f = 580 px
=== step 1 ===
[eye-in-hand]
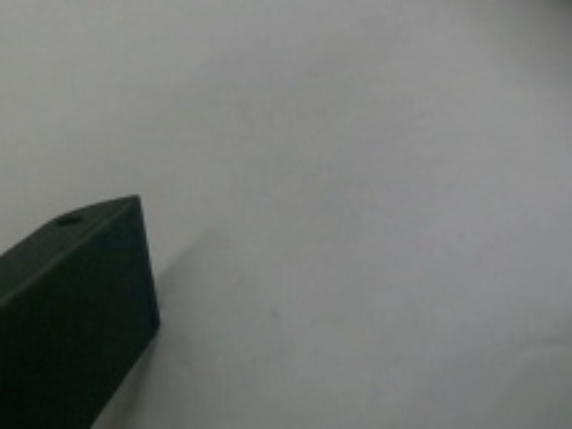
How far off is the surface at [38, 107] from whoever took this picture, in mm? The surface at [38, 107] is at a depth of 128 millimeters.
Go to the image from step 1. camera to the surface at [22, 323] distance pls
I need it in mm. Seen from the camera, the surface at [22, 323] lies at a depth of 66 millimeters.
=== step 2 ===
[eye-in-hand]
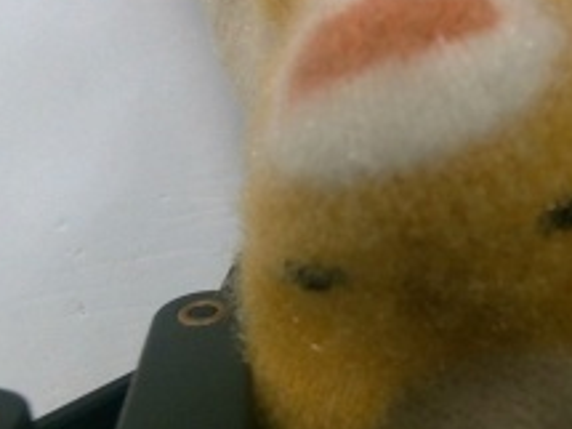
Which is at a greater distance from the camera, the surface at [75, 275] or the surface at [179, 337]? Out of the surface at [75, 275] and the surface at [179, 337], the one further from the camera is the surface at [75, 275].
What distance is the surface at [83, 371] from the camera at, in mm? The estimated depth of the surface at [83, 371] from the camera is 116 millimeters.
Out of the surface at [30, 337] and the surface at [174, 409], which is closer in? When the surface at [30, 337] and the surface at [174, 409] are compared by distance to the camera, the closer is the surface at [174, 409].
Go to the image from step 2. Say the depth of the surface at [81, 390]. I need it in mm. Along the camera's viewing axis, the surface at [81, 390] is 115 millimeters out.
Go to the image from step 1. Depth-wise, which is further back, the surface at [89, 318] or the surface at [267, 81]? Of the surface at [89, 318] and the surface at [267, 81], the camera is farther from the surface at [267, 81].
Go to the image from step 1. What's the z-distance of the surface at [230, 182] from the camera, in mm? In camera coordinates, the surface at [230, 182] has a depth of 113 millimeters.
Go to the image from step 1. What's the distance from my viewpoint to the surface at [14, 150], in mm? Seen from the camera, the surface at [14, 150] lies at a depth of 123 millimeters.
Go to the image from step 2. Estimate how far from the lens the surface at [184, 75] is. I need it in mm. The distance between the lens and the surface at [184, 75] is 131 millimeters.
